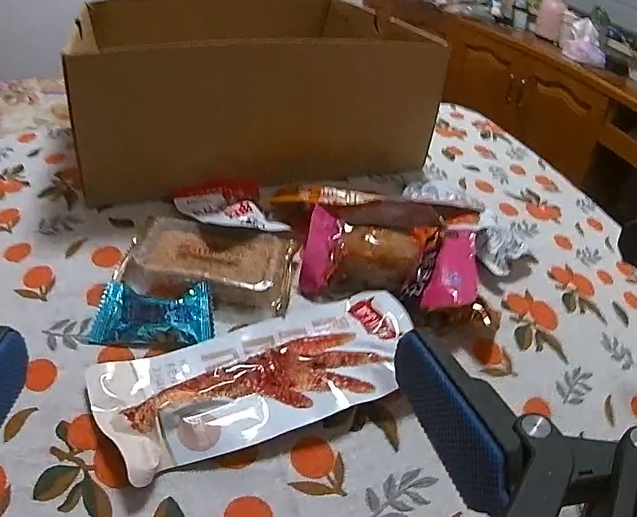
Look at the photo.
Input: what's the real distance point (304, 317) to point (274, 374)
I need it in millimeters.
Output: The direct distance between point (304, 317) and point (274, 374) works out to 48 millimetres.
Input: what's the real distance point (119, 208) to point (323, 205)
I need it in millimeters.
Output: The direct distance between point (119, 208) and point (323, 205) works out to 152 millimetres.
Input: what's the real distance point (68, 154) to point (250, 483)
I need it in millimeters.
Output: The direct distance between point (68, 154) and point (250, 483) works out to 331 millimetres.
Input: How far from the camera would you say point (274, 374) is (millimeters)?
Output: The estimated depth of point (274, 374) from the camera is 203 millimetres.
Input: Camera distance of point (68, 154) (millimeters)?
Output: The camera sees point (68, 154) at a depth of 352 millimetres.
